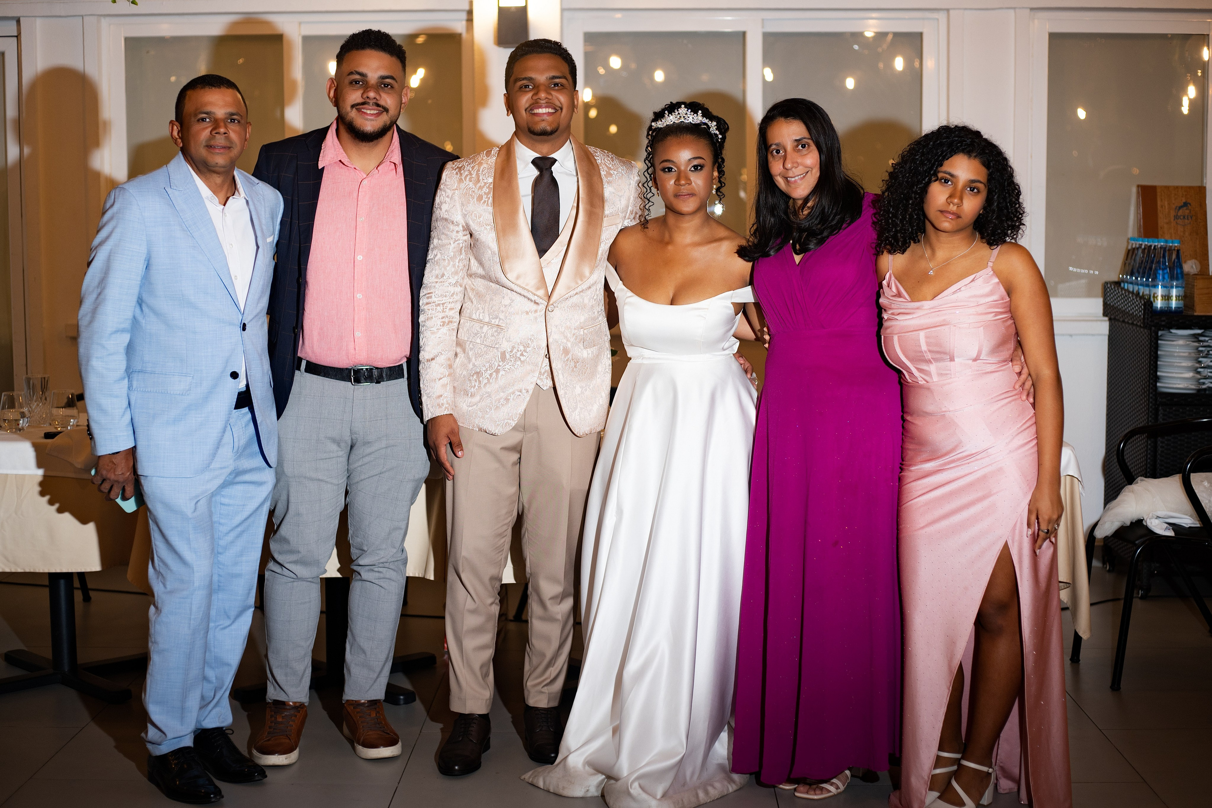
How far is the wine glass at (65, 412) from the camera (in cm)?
482.1
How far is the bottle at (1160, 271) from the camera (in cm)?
582.2
